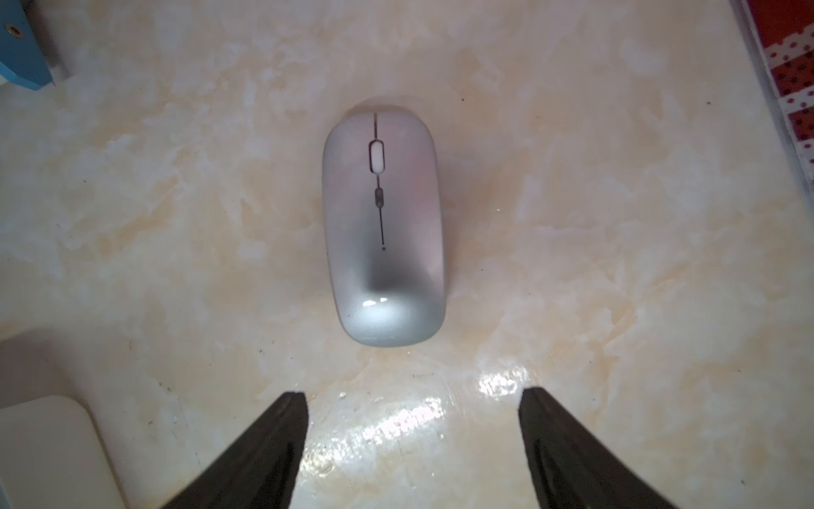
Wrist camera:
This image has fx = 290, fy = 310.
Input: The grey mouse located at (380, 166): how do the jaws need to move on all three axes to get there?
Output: left by 1in, up by 2in, forward by 3in
